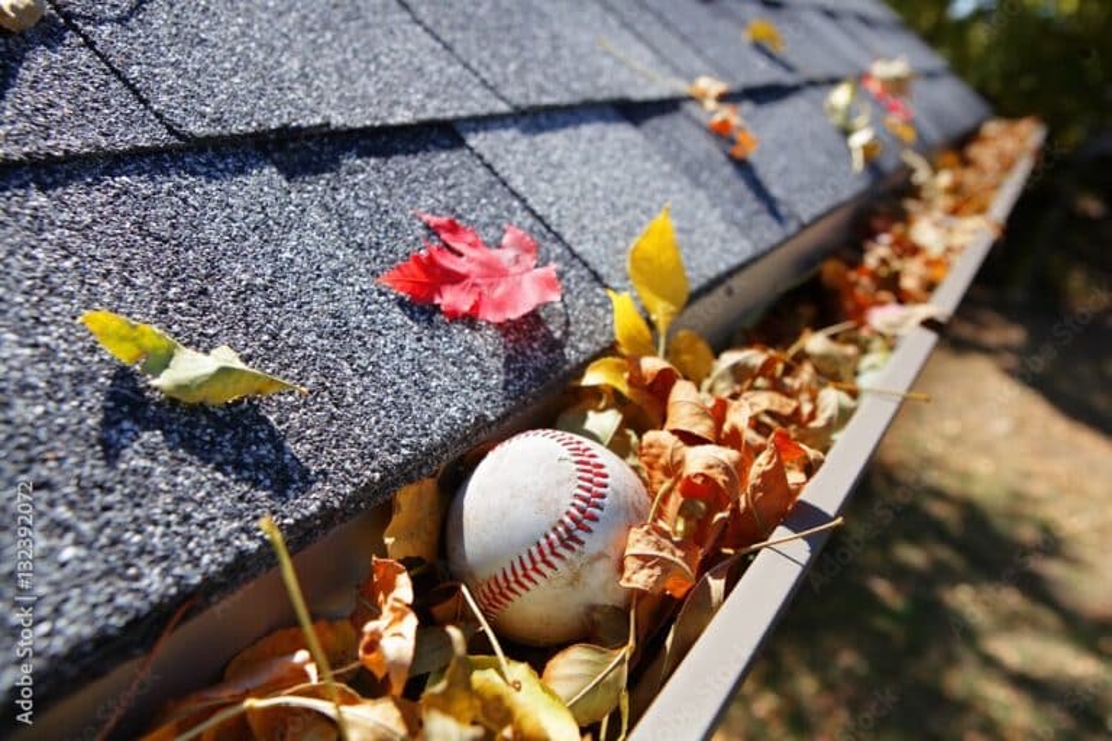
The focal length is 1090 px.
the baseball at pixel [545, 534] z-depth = 0.381 meters.
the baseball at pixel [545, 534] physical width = 0.075 meters.
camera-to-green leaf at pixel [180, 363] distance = 0.329 meters.
